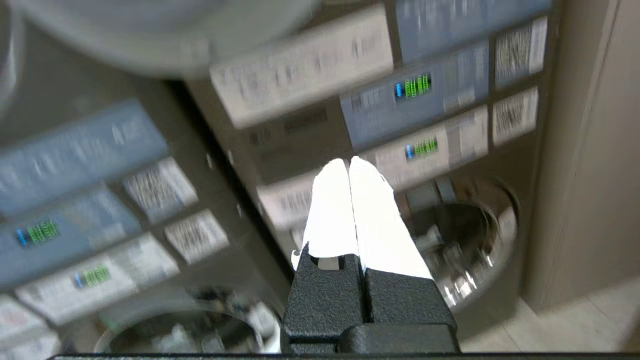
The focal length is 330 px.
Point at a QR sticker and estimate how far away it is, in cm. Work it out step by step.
Position in the image: (196, 235)
Opposite edges: (175, 247), (220, 225)
Span in pixels = √((220 − 175)² + (247 − 225)²) = 50 px
True span ≈ 10.3 cm
Distance from the camera = focal length × true span ÷ span in pixels = 330 × 10.3 ÷ 50 = 68.0 cm
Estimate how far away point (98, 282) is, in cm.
65.4
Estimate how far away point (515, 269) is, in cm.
103.9
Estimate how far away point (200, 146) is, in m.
0.601
